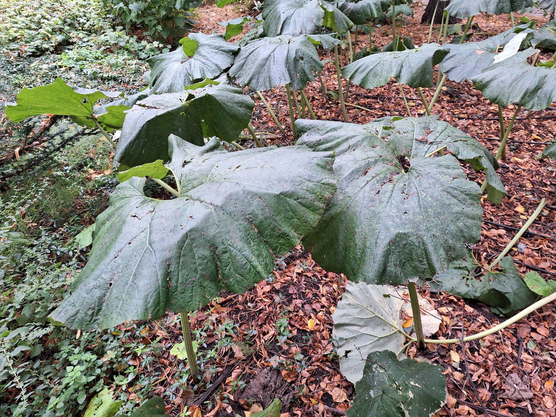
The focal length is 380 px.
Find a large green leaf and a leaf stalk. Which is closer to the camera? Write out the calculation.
Large green leaf: pixel (197, 231), depth ≈ 75.7 cm
Leaf stalk: pixel (340, 84), depth ≈ 196.3 cm
Comparison: 75.7 < 196.3
Closer to the camera: large green leaf
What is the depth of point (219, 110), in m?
1.199
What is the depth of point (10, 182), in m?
1.633
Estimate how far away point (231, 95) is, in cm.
120.4
